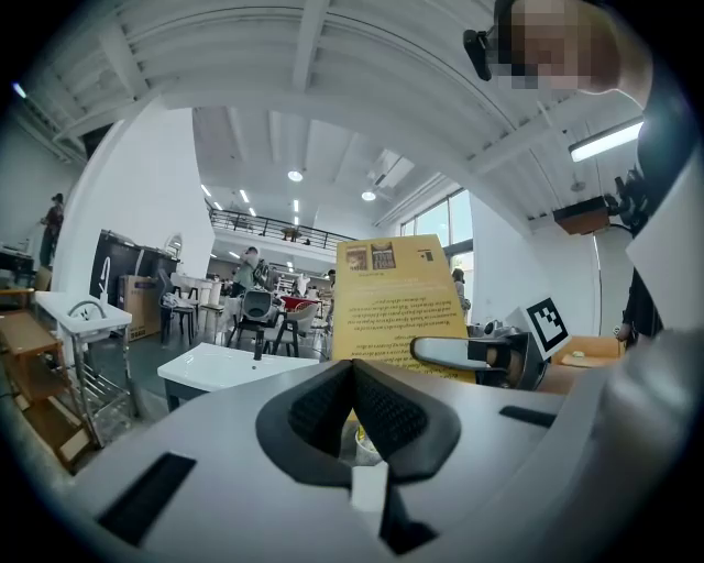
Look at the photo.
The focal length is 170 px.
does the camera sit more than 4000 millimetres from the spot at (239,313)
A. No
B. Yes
A

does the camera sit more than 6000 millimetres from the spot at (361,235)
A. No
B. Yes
B

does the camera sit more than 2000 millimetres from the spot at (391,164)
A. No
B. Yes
B

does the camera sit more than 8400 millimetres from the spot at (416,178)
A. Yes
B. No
B

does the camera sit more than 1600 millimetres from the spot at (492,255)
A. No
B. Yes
B

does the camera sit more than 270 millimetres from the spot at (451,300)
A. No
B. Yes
A

